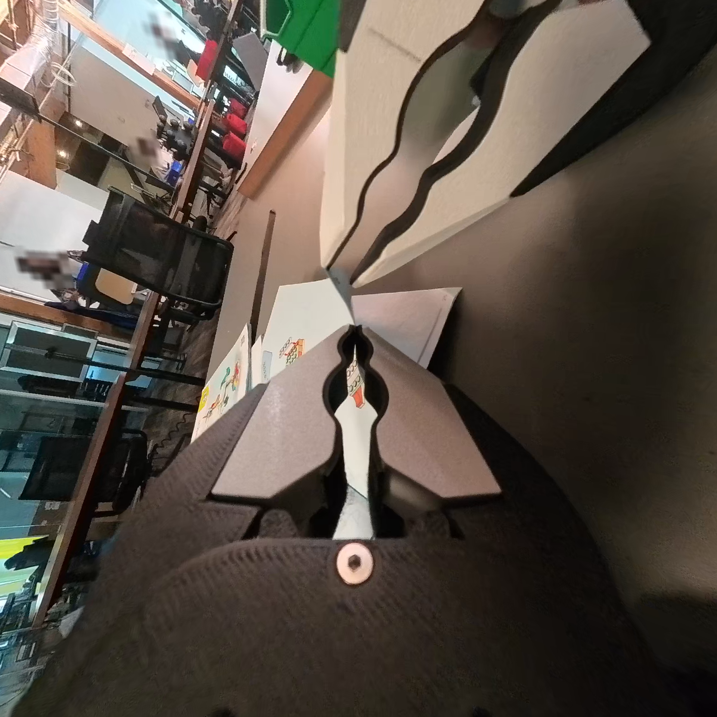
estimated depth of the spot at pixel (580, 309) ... 113 mm.
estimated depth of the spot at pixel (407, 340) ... 166 mm.
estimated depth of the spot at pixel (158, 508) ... 62 mm.
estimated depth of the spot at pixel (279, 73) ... 567 mm.
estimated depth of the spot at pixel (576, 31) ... 73 mm.
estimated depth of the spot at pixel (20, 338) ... 1400 mm.
